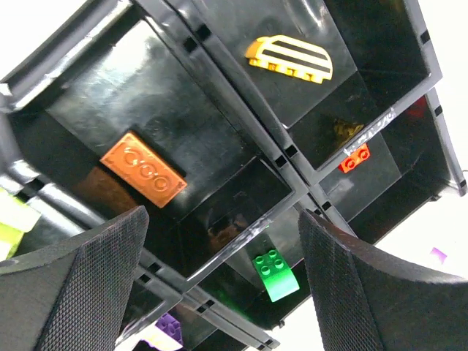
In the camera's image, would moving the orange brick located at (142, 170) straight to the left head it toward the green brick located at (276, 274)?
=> no
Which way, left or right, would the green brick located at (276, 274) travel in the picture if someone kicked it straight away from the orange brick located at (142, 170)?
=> right
